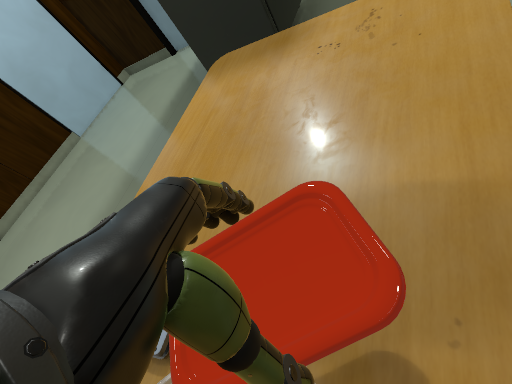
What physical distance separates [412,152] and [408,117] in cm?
5.7

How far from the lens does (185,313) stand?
0.090 m

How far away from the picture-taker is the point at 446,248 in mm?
228

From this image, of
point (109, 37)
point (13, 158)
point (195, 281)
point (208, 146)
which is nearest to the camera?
point (195, 281)

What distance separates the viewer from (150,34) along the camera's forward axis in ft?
8.794

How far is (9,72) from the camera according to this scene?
7.556 feet

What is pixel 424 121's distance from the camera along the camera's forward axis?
30.8 cm

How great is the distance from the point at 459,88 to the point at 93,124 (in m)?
3.274

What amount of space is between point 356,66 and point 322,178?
223 mm

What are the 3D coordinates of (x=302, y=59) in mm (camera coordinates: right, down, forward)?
(93, -264, 521)

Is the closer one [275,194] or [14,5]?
[275,194]

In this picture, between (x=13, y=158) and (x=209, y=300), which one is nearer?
(x=209, y=300)

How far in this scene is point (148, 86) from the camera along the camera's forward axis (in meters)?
2.615

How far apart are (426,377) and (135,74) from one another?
12.151ft

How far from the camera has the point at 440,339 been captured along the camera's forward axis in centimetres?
19.7

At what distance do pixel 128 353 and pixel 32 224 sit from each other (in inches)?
104.68

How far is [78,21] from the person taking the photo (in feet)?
9.142

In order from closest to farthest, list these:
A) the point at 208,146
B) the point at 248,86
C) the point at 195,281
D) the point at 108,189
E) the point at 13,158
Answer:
1. the point at 195,281
2. the point at 208,146
3. the point at 248,86
4. the point at 108,189
5. the point at 13,158

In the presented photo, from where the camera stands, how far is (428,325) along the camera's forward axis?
205mm

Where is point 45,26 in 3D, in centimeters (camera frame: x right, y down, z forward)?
(-204.3, -160.6, 253.4)

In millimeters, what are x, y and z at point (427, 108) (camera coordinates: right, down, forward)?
(208, -101, 316)

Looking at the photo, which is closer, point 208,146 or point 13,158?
point 208,146

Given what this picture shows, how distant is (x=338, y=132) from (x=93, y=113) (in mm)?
3250
